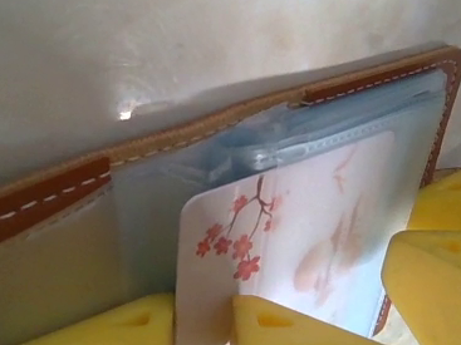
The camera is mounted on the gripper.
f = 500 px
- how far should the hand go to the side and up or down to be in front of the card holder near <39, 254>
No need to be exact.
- Left by 1 in, up by 1 in.
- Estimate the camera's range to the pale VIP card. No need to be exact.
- Roughly 4 in.
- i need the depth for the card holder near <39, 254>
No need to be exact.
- Roughly 3 in.
